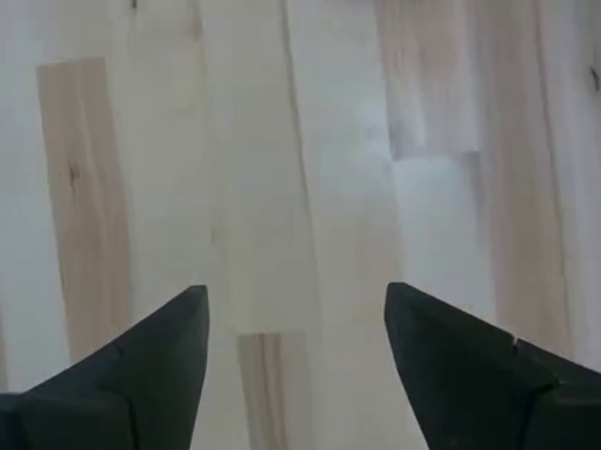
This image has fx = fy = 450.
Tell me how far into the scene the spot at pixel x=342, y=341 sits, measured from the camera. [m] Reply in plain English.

0.231 m or so.

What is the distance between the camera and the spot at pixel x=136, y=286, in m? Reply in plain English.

It's roughly 0.226 m from the lens.

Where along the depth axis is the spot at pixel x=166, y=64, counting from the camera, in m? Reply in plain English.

About 0.223 m from the camera.

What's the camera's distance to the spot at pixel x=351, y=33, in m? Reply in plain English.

0.226 m from the camera.

